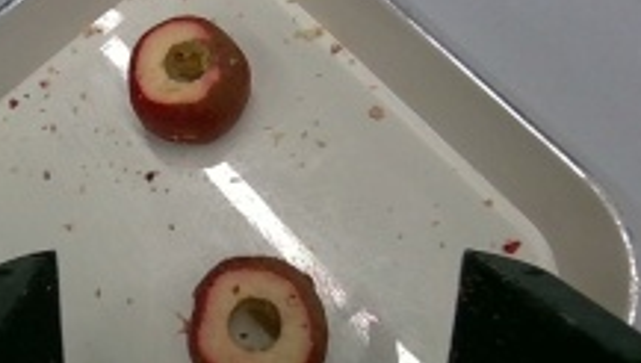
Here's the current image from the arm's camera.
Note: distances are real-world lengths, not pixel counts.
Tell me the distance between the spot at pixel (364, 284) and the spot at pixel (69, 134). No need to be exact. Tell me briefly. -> Best guess: 8 centimeters.
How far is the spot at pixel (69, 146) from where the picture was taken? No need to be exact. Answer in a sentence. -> The spot at pixel (69, 146) sits about 16 centimeters away.
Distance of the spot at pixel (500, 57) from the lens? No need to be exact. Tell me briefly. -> 17 centimeters from the camera.
